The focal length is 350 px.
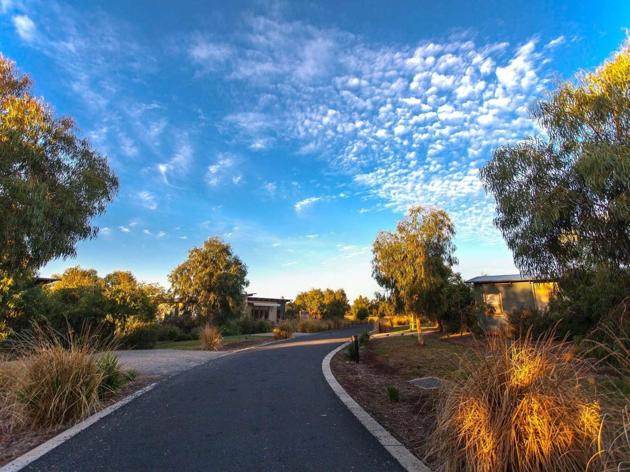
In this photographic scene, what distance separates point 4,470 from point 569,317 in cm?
1549

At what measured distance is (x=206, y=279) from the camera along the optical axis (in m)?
25.6

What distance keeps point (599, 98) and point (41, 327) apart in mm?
19431

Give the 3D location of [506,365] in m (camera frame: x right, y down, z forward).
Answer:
(1.73, 1.17, 3.22)

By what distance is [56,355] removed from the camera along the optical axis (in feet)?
16.2

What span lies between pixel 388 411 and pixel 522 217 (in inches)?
209

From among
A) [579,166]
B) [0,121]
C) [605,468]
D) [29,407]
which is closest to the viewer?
[605,468]

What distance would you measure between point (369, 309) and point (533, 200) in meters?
64.1

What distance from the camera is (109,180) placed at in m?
10.1

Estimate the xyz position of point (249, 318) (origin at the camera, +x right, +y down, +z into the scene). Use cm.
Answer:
(-588, 738, 3121)

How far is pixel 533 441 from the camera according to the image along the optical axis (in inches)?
109

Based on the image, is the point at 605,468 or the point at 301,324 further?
the point at 301,324

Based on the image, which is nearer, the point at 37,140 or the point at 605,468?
the point at 605,468

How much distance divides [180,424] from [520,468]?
370 cm

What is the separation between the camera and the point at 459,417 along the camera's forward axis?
313cm

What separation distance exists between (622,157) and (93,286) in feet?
65.6

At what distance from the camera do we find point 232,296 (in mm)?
26215

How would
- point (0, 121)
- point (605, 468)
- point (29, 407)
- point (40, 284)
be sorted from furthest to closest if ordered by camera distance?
point (40, 284), point (0, 121), point (29, 407), point (605, 468)

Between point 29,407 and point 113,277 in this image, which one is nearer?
point 29,407

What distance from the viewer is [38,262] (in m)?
8.51

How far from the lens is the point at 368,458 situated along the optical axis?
11.4ft

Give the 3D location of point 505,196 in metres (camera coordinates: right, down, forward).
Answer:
(4.34, -0.90, 8.16)

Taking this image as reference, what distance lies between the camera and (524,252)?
26.8 feet
